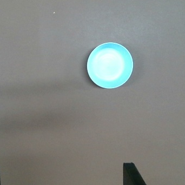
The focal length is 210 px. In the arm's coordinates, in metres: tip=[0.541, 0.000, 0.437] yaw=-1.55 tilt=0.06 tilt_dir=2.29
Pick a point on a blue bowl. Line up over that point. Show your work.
Blue bowl: pixel (110, 65)
Spot straight below the gripper: (77, 87)
Error right in the picture: about 0.091 m
Error up in the picture: about 0.061 m
Picture right, in the arm's axes = (cos(yaw), sin(yaw)) = (cos(-1.55), sin(-1.55)) = (0.021, -1.000)
Picture up, in the arm's axes = (-sin(yaw), cos(yaw)) = (1.000, 0.021)
Move = error right * picture right + error up * picture up = 0.091 * (0.021, -1.000) + 0.061 * (1.000, 0.021) = (0.063, -0.090) m
New position = tip + move = (0.541, 0.000) + (0.063, -0.090) = (0.604, -0.090) m
Distance to move = sqrt(0.063^2 + (-0.090)^2) = 0.110 m
Lined up before moving (within 0.02 m)? 0.110 >= 0.02, so no
